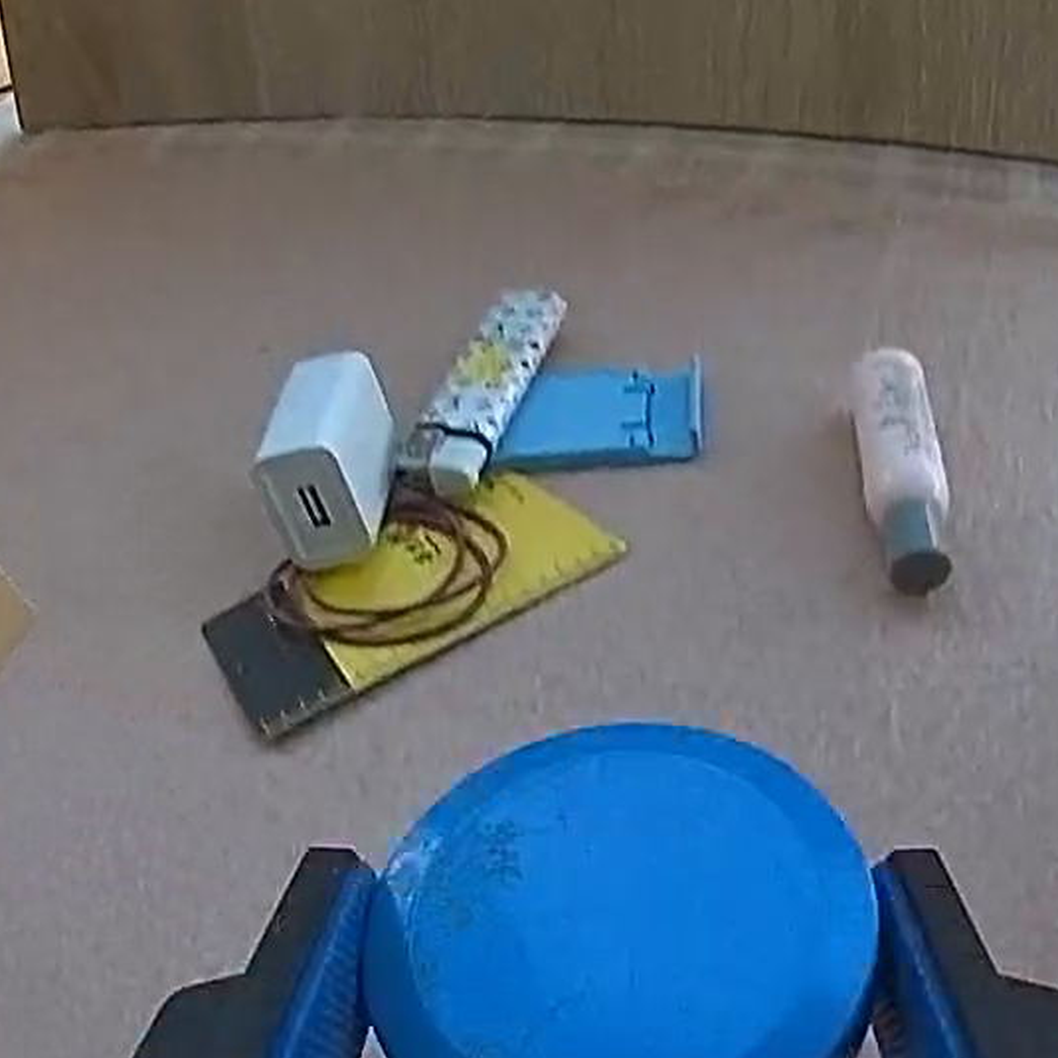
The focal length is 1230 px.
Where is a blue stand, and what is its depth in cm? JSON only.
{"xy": [610, 412], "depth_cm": 33.3}
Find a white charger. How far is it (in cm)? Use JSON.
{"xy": [323, 457], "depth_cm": 28.2}
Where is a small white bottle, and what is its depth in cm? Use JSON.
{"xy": [900, 467], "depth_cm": 28.5}
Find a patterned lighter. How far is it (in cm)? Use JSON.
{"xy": [495, 362], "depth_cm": 33.5}
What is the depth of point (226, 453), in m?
0.349
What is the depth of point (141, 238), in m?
0.464
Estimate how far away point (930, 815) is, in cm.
23.6
